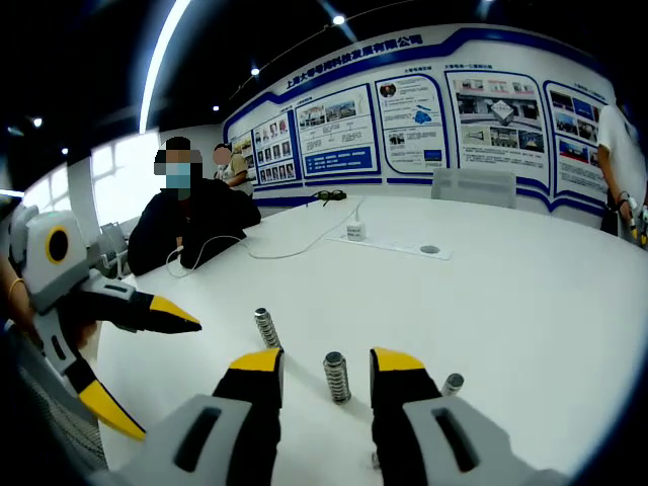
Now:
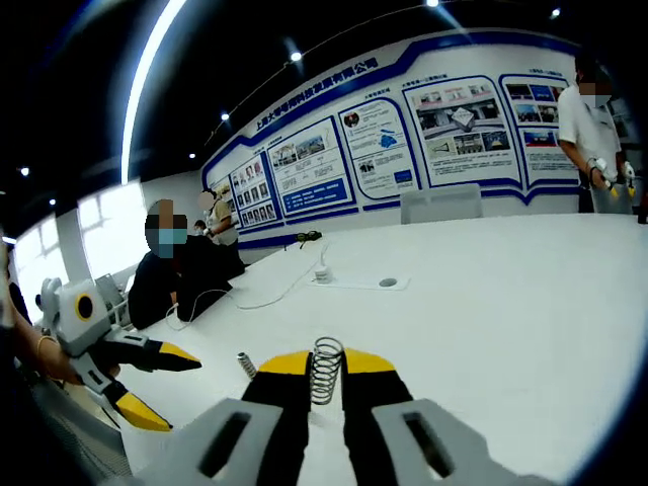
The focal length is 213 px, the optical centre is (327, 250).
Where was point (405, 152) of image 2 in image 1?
[439, 131]
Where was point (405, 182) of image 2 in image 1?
[434, 162]
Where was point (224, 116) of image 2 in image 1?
[254, 71]
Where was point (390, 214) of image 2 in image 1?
[414, 190]
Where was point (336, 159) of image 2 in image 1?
[366, 127]
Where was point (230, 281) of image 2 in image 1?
[245, 230]
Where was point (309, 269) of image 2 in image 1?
[338, 224]
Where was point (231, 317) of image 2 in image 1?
[243, 266]
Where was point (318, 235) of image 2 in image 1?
[343, 196]
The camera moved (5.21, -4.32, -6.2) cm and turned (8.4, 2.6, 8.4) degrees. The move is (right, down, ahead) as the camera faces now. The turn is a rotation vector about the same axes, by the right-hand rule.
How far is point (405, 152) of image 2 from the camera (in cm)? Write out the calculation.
Same point in image 1: (439, 131)
Lens distortion: too large to triangulate
Depth by eye ≈ 183.8 cm
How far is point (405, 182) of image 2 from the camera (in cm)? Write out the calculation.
Same point in image 1: (434, 162)
Lens distortion: too large to triangulate
Depth by eye ≈ 196.5 cm
